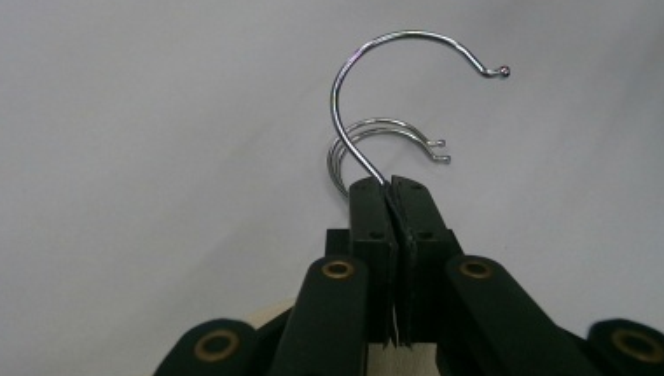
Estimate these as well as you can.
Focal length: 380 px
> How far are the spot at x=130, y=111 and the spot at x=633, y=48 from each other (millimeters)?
276mm
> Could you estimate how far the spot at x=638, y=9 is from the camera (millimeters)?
226mm
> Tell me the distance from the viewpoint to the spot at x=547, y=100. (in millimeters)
192mm
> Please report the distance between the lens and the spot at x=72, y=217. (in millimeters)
160mm
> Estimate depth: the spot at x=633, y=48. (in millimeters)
210mm
